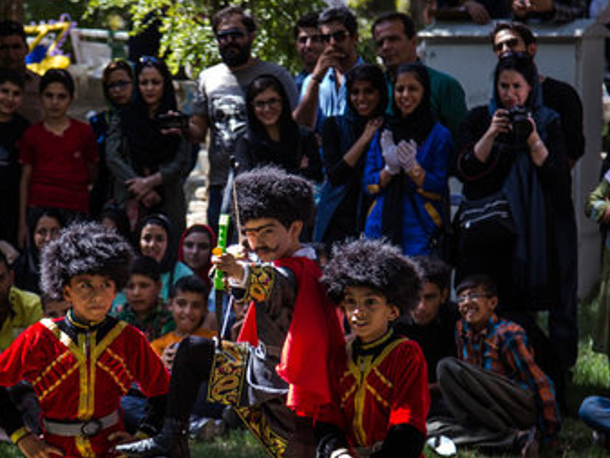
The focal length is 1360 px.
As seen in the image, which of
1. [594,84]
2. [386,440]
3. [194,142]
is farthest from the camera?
[594,84]

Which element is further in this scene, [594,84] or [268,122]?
[594,84]

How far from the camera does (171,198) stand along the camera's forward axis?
8577 mm

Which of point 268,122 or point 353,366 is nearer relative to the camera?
point 353,366

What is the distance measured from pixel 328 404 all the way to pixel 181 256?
12.0ft

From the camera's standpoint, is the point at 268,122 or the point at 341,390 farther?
the point at 268,122

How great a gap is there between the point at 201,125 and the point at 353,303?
3953 millimetres

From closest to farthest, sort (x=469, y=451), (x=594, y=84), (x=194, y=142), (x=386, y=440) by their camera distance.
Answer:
(x=386, y=440) < (x=469, y=451) < (x=194, y=142) < (x=594, y=84)

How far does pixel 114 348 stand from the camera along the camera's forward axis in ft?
16.2

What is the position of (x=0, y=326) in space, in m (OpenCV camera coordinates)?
(-1.71, 0.55, 7.57)

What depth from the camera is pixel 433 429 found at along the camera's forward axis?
277 inches

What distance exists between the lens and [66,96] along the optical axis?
334 inches

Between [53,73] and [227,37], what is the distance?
4.05 feet

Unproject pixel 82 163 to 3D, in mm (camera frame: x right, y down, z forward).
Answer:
(-1404, -413, 8536)

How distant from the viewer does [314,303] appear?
15.2ft

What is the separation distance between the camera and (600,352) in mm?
7560

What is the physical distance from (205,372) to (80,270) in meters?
0.59

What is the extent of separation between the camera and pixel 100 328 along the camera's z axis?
4959 millimetres

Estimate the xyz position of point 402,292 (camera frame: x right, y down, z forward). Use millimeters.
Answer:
(328, 214, 4614)

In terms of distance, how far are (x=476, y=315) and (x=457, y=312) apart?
346mm

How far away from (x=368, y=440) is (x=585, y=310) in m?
5.50

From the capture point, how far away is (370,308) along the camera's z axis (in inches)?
180

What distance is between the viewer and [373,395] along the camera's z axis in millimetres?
4605
